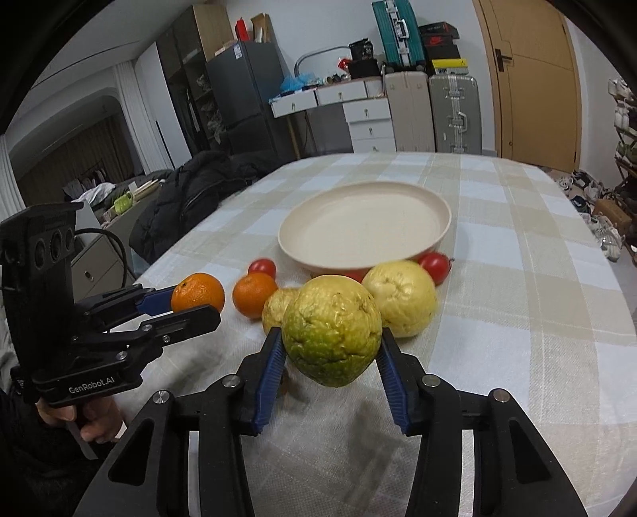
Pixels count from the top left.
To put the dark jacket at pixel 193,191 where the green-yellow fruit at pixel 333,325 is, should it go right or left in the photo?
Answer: right
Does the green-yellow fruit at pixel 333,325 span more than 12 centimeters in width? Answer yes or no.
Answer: no
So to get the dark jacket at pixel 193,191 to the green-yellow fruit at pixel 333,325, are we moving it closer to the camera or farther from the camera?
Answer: closer
